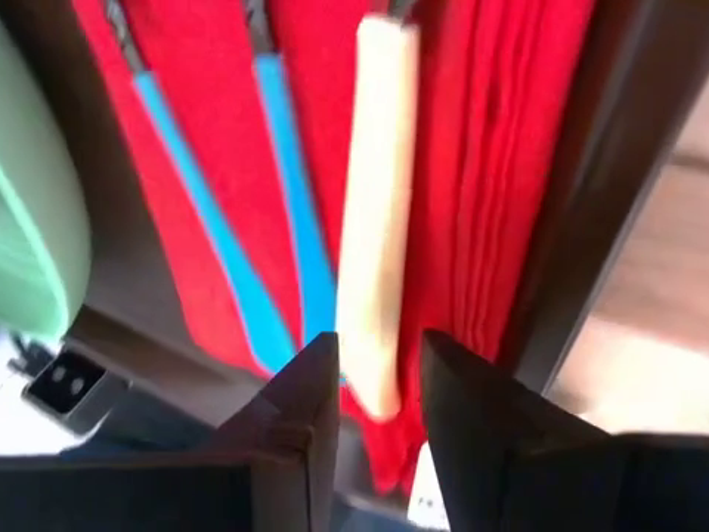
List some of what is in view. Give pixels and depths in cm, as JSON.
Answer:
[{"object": "napkin", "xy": [499, 148], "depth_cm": 8.1}]

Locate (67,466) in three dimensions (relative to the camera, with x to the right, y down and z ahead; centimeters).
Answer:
(-2.1, 1.5, 3.4)

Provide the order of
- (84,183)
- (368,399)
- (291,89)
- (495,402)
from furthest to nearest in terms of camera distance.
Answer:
(84,183)
(368,399)
(291,89)
(495,402)

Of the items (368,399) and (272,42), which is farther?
(368,399)

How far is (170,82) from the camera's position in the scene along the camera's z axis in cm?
11.1

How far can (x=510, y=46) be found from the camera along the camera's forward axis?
71 millimetres

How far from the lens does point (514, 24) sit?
0.226ft

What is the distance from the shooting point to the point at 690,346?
0.332 feet

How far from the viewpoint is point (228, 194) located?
0.12 m

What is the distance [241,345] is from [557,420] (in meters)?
0.13

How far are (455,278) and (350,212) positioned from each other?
0.03 m

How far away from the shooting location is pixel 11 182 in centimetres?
11.4

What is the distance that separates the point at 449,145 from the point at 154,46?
0.07 m

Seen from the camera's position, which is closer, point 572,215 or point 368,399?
point 572,215

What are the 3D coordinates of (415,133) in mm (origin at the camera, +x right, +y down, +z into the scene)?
(11, -24, 87)

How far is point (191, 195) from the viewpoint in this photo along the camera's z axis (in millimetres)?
132

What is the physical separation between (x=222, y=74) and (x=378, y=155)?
42 millimetres

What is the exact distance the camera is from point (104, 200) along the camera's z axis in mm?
173
